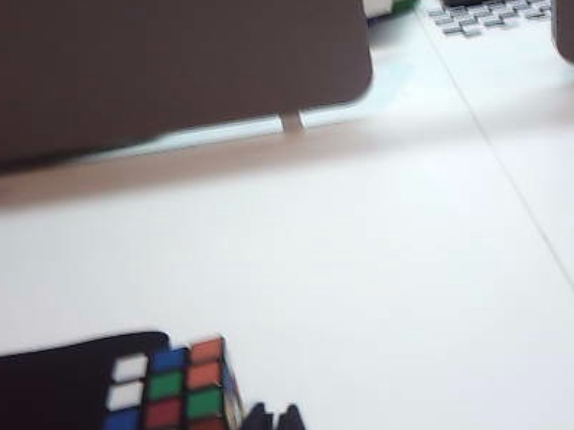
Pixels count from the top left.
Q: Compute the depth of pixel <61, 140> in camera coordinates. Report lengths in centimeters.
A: 76.4
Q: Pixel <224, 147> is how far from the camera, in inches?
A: 29.5
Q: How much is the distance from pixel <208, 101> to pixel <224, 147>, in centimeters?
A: 5.5
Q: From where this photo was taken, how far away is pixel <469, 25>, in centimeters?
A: 100.9
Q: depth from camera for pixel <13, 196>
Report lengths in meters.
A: 0.736
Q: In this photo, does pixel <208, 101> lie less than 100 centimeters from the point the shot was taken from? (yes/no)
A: Yes.
